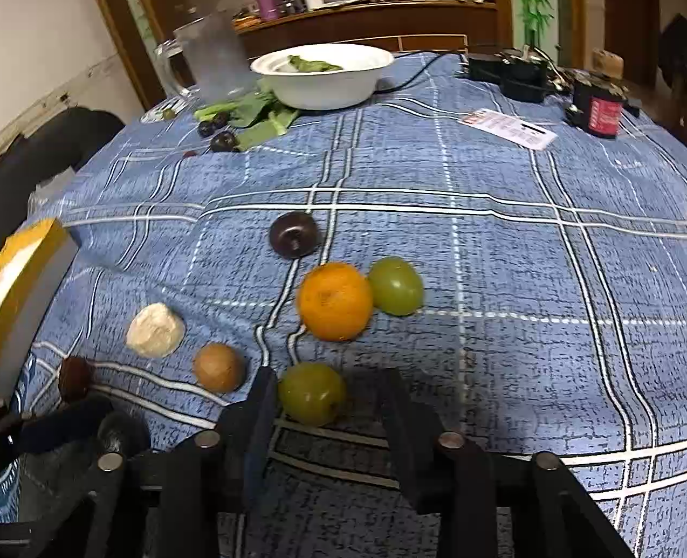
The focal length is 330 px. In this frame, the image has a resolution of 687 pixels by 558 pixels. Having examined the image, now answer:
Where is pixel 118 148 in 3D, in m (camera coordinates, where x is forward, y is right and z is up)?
(0.419, -0.363, 0.219)

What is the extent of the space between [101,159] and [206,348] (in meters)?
0.49

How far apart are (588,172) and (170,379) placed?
1.020ft

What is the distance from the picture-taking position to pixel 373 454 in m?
0.11

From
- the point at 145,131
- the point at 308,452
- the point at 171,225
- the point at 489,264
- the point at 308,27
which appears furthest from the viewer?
the point at 308,27

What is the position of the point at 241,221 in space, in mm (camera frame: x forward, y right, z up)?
(206, -66, 38)

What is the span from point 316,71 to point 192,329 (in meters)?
0.30

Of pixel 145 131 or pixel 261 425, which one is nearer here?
pixel 261 425

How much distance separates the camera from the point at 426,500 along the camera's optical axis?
0.06m

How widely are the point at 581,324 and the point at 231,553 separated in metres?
0.18

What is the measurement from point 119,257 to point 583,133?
429 mm

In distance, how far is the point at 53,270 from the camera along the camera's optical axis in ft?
0.68

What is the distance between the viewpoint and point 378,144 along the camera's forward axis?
9.86 inches

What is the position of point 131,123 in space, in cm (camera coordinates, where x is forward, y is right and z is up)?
(50.4, -41.3, 31.5)

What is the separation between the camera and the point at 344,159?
24.0 cm

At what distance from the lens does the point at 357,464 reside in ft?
0.35

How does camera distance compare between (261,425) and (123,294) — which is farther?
(123,294)

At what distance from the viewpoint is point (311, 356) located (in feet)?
0.45

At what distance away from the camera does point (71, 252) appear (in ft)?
0.77

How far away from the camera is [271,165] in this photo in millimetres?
250

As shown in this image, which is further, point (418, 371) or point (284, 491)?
point (418, 371)

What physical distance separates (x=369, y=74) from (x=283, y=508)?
33.2 centimetres

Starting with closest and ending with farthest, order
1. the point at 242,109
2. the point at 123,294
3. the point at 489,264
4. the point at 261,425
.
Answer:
the point at 261,425
the point at 489,264
the point at 123,294
the point at 242,109
